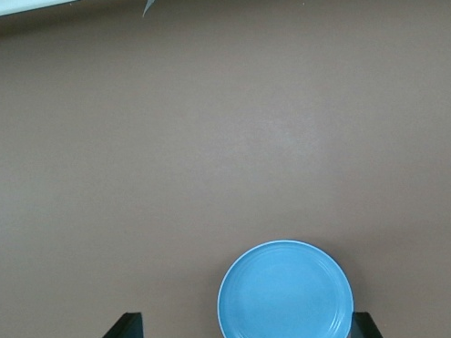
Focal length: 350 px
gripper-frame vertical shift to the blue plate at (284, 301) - 14 cm down
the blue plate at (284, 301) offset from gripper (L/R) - 3 cm right
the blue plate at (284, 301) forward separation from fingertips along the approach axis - 35 cm
